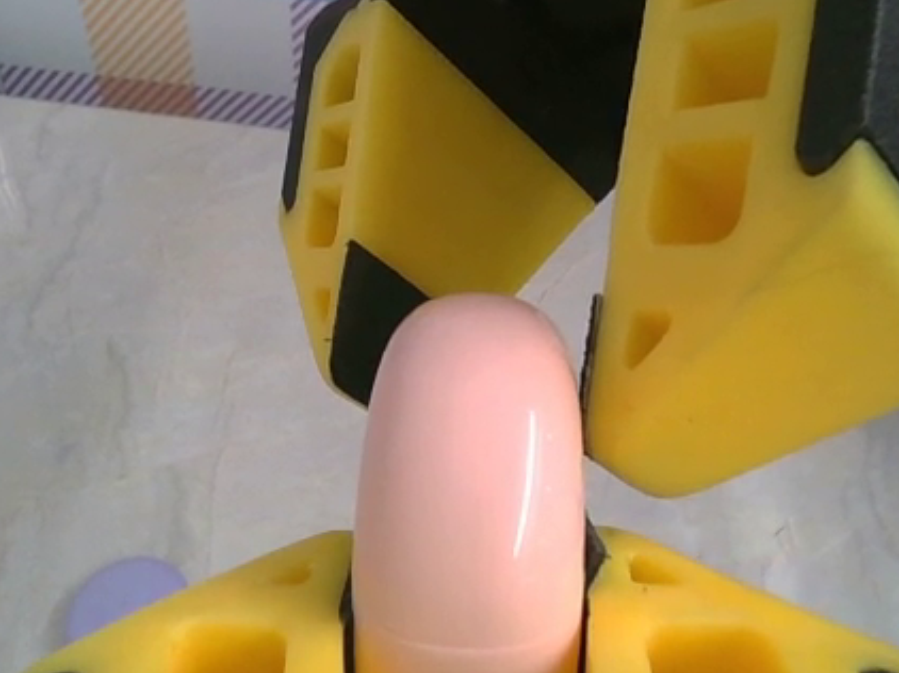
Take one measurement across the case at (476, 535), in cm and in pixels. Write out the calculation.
True span ≈ 1.9 cm
Opposite edges: (354, 535), (586, 535)
Span in the image = 586 - 354 = 232 px
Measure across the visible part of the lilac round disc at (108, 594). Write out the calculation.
True span ≈ 4.7 cm
Opposite edges: (64, 617), (169, 564)
Span in the image = sqrt((169 - 64)^2 + (617 - 564)^2) = 118 px
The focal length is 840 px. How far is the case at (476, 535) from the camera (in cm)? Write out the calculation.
Depth = focal length * true span / span in the image = 840 * 1.9 / 232 = 6.9 cm
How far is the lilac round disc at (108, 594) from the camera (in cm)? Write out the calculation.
Depth = focal length * true span / span in the image = 840 * 4.7 / 118 = 33.5 cm
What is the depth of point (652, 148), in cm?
8.3
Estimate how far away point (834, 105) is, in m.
0.068
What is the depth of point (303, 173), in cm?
14.0
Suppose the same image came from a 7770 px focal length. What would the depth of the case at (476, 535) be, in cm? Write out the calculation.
Depth = focal length * true span / span in the image = 7770 * 1.9 / 232 = 63.6 cm
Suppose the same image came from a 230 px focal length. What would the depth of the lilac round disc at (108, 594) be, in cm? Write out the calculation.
Depth = focal length * true span / span in the image = 230 * 4.7 / 118 = 9.2 cm
